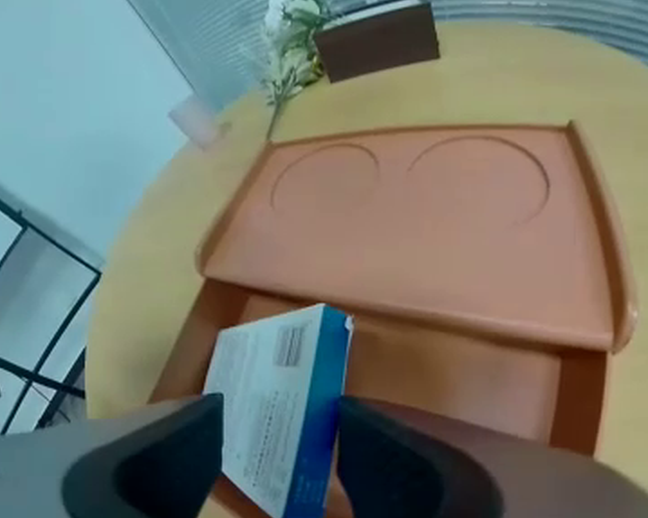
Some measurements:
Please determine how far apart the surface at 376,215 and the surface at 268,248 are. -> 7.6 cm
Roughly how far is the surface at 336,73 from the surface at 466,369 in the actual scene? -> 52.3 cm
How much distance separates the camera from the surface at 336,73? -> 46.3 cm
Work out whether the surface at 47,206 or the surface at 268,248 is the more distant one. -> The surface at 47,206
